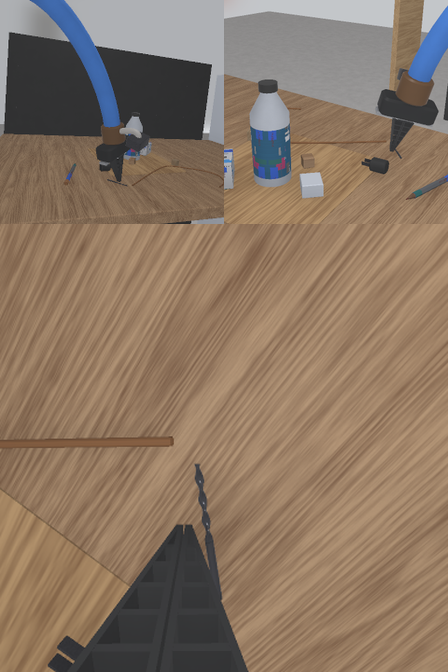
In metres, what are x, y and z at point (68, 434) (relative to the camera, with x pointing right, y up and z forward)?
(-0.067, 0.006, 0.134)

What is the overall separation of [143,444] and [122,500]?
1.16 inches

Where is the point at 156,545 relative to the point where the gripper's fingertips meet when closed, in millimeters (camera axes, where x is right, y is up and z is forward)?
(-13, -7, 7)

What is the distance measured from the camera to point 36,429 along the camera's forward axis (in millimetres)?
136

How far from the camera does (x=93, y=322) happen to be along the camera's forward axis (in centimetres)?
12.1

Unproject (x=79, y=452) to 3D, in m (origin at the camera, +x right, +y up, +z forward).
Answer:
(-0.062, -0.002, 0.134)

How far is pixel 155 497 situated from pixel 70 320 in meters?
0.078

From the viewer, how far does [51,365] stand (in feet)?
0.422

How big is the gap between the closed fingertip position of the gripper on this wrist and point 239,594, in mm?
35

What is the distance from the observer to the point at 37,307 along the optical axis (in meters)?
0.124

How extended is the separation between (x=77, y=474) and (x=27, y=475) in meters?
0.026

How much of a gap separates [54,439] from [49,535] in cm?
4.8

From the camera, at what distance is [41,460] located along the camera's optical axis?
0.456ft

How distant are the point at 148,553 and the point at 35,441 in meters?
0.068

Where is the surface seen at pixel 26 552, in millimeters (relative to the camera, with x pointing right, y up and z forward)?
(-96, -51, 151)

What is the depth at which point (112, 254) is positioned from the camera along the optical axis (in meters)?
0.115

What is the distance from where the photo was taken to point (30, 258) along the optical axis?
12.1 centimetres

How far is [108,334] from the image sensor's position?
0.398 feet

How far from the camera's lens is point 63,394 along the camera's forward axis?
0.427 feet

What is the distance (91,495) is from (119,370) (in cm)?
5.6
